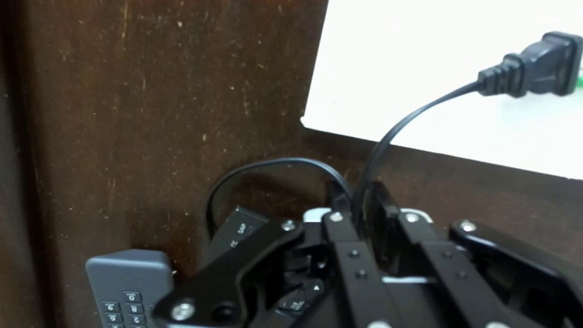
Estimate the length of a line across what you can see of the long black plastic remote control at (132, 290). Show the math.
Physical size ≈ 4.8 cm
Endpoints: (94, 298), (173, 282)
Size in the image = √((173 - 94)² + (298 - 282)²) = 81 px
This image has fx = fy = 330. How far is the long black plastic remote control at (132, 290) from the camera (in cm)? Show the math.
Depth = focal length · physical size / size in the image = 330 · 4.8 / 81 = 19.6 cm
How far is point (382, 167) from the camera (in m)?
0.18
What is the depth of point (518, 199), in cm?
19.0
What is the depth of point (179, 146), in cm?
18.0
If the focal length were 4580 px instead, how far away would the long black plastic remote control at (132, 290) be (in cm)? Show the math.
Depth = focal length · physical size / size in the image = 4580 · 4.8 / 81 = 271.4 cm
